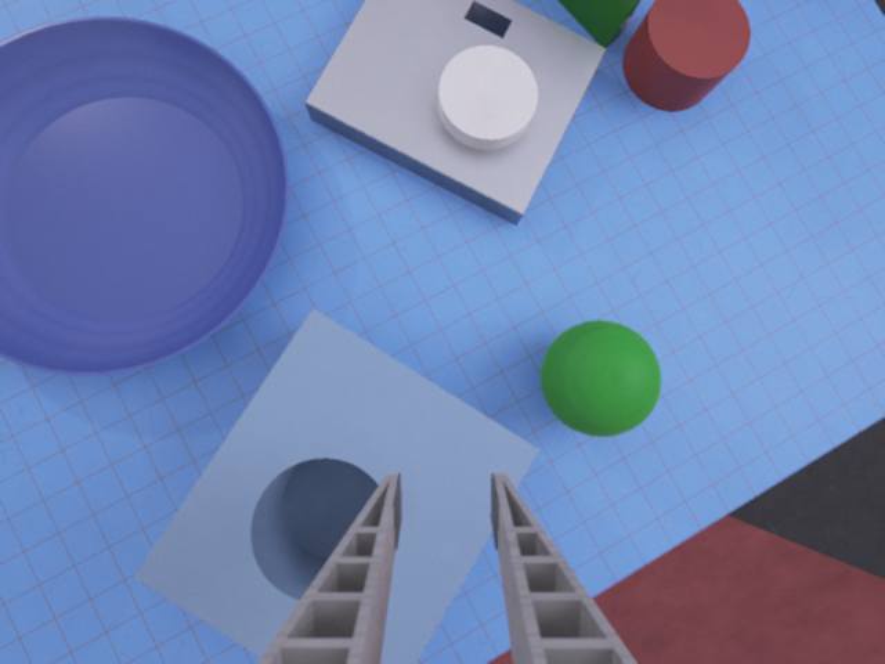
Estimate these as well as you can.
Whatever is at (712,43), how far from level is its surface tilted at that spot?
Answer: 0 deg
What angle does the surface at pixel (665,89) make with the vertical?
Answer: 0 deg
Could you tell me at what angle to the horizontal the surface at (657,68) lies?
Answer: 90 deg
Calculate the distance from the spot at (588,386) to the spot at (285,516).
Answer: 5.4 inches
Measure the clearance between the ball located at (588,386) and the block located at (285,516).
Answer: 0.7 inches
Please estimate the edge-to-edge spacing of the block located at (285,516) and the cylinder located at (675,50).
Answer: 7.0 inches
